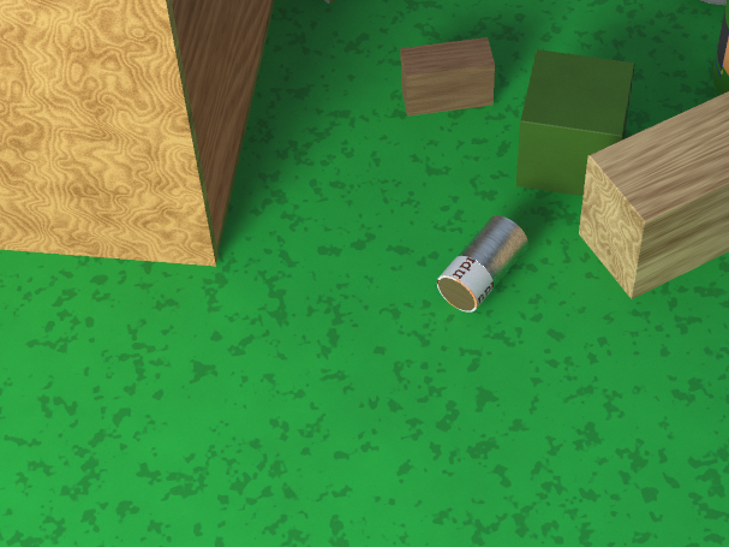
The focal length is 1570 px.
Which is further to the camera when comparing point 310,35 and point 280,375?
point 310,35

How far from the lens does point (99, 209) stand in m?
0.835

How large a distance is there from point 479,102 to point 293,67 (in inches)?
4.58

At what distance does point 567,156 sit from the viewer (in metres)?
0.859

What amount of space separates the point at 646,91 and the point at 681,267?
5.36 inches

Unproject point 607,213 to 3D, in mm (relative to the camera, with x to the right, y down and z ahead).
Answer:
(127, -32, 822)

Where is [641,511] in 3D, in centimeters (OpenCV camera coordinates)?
(13.6, 11.6, 76.5)

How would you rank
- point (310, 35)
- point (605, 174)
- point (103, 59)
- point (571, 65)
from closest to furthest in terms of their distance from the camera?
point (103, 59)
point (605, 174)
point (571, 65)
point (310, 35)

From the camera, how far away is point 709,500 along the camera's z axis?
0.767 metres

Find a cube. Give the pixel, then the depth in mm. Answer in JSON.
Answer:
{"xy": [569, 118], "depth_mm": 844}

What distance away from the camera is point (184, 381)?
32.26 inches

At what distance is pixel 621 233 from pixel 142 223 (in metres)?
0.254

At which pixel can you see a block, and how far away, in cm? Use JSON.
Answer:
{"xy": [447, 76], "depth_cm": 90.1}

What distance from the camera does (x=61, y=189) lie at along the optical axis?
82.5 cm

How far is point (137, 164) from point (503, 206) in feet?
0.691

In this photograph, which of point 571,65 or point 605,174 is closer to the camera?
point 605,174

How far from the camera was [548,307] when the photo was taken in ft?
2.752

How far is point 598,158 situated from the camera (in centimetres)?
81.1

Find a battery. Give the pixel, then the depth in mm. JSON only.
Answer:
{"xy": [482, 263], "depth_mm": 826}

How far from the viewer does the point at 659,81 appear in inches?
36.74
